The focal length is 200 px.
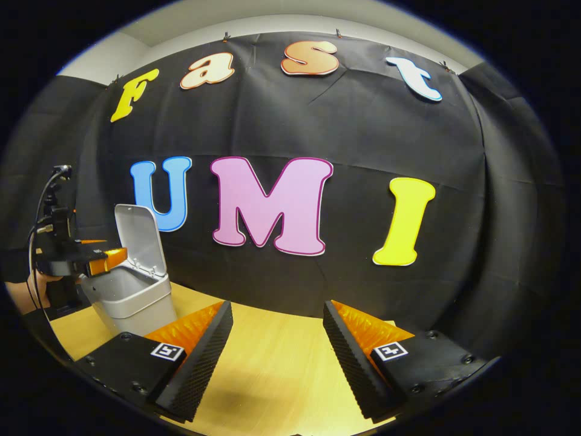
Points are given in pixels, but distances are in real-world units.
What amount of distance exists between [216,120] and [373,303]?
2.836 ft

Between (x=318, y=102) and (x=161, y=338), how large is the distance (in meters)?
0.60

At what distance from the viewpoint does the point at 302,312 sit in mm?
647

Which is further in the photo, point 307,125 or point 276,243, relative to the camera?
point 276,243

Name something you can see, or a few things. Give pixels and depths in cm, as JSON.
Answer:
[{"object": "wooden table", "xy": [270, 363], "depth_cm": 39.3}]

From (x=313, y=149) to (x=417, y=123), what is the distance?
350 mm

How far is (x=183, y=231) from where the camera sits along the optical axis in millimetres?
613

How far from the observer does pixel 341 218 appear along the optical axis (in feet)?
1.68

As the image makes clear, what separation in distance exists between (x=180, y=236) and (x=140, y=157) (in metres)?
0.41

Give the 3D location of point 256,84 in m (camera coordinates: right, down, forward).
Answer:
(-0.091, -0.468, 0.448)

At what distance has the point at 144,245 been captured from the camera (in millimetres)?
371

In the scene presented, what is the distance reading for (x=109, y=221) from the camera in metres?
0.65

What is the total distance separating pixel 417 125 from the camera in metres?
0.41

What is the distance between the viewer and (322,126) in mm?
460

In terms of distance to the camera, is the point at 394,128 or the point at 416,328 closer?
the point at 394,128

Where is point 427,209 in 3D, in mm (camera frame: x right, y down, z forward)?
(408, -34, 464)

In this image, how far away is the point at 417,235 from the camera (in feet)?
1.60

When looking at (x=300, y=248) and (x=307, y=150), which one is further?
(x=300, y=248)
